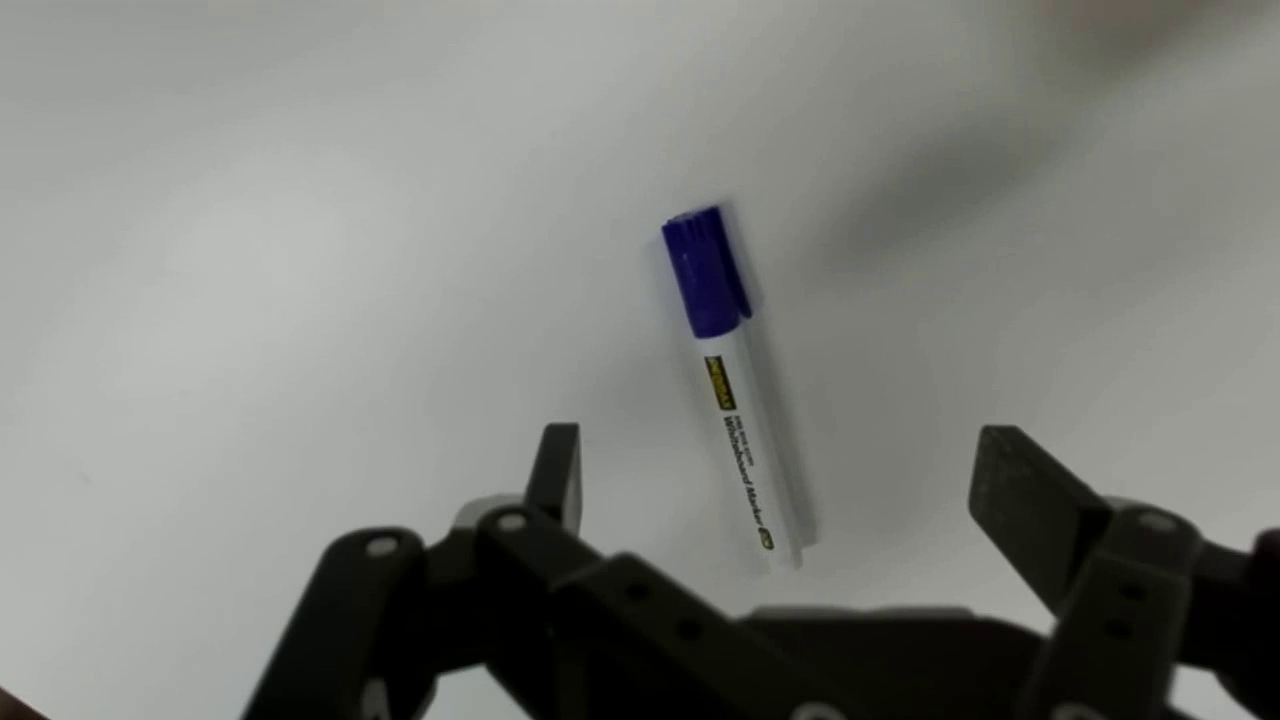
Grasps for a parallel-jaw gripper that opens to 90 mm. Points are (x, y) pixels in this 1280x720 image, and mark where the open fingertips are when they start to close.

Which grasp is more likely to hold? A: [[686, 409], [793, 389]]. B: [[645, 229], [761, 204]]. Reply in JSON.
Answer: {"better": "A", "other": "off_balance"}

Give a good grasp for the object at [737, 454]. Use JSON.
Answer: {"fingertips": [[685, 412], [793, 385]]}

